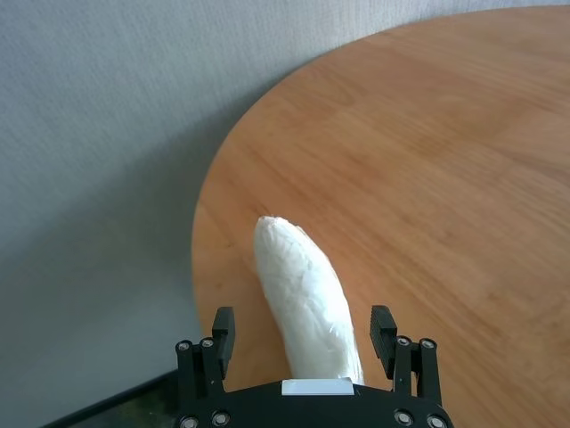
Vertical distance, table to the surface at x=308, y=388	0.111 m
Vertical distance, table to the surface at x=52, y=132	0.024 m
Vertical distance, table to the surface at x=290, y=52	0.016 m
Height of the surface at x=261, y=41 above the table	0.042 m
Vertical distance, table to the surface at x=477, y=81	0.000 m
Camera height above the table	0.225 m
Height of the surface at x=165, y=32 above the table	0.086 m
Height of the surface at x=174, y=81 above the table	0.031 m
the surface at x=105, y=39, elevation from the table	0.100 m
